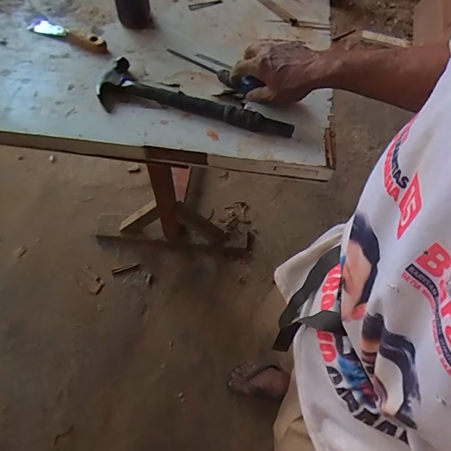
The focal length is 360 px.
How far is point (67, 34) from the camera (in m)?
0.681
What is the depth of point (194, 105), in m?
0.581
